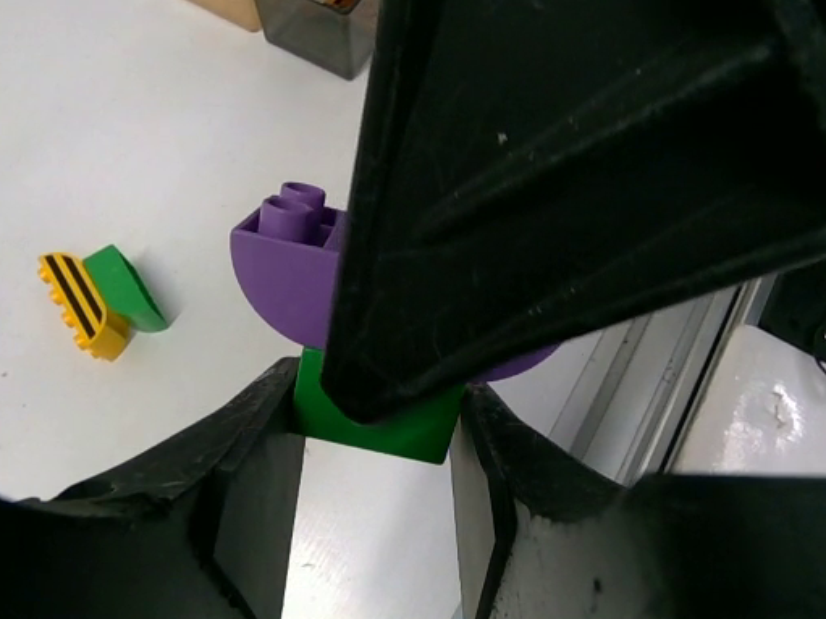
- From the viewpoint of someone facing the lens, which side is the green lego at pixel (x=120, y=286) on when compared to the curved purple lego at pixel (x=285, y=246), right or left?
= right
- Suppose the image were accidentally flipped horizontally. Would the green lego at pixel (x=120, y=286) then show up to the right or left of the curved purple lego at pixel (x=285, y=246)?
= right
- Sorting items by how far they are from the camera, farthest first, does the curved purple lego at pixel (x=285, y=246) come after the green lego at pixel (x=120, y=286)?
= yes
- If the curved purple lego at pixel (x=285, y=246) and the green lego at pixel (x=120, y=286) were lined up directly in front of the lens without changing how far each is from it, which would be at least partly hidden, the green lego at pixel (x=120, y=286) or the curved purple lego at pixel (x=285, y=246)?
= the green lego
